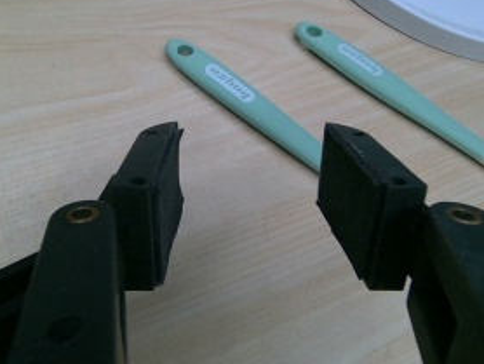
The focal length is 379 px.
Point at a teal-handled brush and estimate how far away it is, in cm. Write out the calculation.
Pixel: (249, 103)
Endpoints: (237, 114), (254, 90)
Size in the image = √((254 − 237)² + (114 − 90)²) = 29 px
True size ≈ 1.3 cm
Distance from the camera = focal length × true size / size in the image = 379 × 1.3 / 29 = 17.0 cm
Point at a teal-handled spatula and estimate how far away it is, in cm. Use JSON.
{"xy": [397, 94], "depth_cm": 17.7}
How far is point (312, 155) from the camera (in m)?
0.15
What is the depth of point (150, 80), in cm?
15.9
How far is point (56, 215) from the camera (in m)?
0.07
